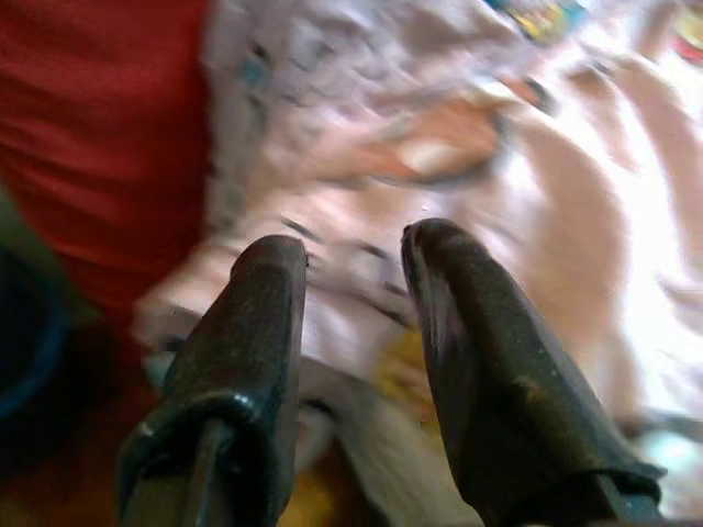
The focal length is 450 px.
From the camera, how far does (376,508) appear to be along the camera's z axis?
1.201 ft

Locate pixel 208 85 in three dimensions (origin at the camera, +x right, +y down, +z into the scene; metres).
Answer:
(-0.154, -0.190, 0.480)

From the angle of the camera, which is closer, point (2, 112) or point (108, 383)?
point (2, 112)

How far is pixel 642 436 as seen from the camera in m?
0.18

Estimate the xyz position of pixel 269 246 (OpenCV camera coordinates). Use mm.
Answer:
(-15, -2, 84)

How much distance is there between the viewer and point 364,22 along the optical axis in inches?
15.12

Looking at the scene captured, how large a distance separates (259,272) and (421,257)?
1.33 inches

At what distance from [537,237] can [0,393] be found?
2.181 ft

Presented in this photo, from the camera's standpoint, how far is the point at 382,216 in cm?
23.8

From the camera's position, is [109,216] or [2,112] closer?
[2,112]

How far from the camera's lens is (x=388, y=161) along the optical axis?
0.869 ft

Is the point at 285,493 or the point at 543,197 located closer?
the point at 285,493

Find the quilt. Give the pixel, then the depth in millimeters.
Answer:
[461,165], 243 millimeters

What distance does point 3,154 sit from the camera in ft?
1.49

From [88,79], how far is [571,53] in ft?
1.47

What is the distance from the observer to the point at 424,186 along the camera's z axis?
241 mm

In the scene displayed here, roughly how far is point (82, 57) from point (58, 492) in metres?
0.73

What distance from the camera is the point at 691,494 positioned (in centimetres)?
18.1
